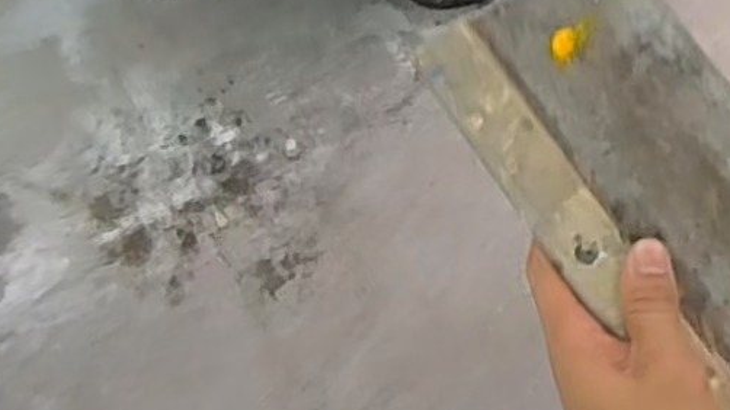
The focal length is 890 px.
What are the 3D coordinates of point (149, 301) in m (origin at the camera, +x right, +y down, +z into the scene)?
(-0.400, 0.179, 1.679)

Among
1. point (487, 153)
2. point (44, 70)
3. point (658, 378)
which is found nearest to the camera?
point (658, 378)

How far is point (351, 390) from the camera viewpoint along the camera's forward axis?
61.88 inches

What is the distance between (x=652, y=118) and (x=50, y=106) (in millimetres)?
1645

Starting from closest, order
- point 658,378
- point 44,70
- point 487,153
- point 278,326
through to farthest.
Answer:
point 658,378, point 487,153, point 278,326, point 44,70

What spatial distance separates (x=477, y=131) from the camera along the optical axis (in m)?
0.400

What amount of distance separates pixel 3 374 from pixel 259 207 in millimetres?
537

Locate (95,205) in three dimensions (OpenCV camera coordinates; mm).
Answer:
(-516, 1, 1739)

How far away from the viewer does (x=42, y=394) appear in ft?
5.245

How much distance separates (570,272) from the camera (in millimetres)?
384

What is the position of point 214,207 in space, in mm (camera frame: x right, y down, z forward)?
(-289, 4, 1731)

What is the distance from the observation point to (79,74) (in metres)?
1.873

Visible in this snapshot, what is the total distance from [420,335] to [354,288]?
0.502 feet

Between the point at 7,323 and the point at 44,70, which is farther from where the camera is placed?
the point at 44,70

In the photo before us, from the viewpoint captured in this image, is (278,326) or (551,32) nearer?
(551,32)

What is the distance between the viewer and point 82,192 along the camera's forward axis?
1753mm

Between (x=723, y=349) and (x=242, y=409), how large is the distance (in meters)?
1.282

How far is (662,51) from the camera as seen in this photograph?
40.9 cm

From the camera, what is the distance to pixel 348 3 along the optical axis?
6.283ft

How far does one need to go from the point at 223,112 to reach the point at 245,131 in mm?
66

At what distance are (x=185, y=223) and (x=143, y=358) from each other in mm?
262

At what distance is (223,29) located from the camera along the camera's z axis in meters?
1.923
